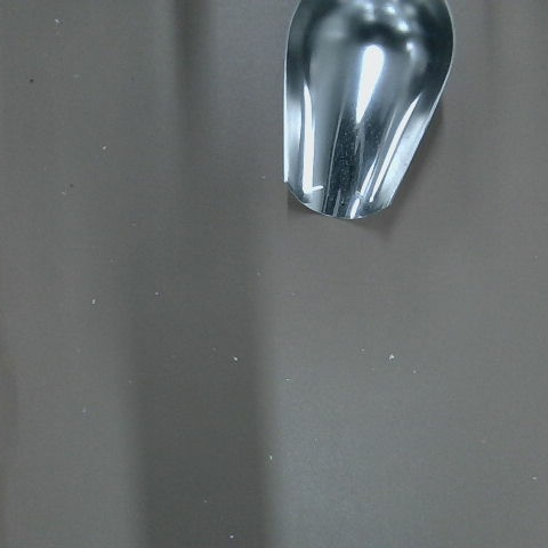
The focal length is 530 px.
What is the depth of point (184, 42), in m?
0.35
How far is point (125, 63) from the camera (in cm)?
35.3
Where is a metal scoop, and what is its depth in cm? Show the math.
Pixel: (368, 62)
Edges: (284, 109), (434, 109)
Size in pixels = 434 − 284 = 150 px
Actual size ≈ 9.0 cm
Distance from the camera = focal length × actual size ÷ size in pixels = 530 × 9.0 ÷ 150 = 31.8 cm
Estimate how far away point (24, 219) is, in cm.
35.7
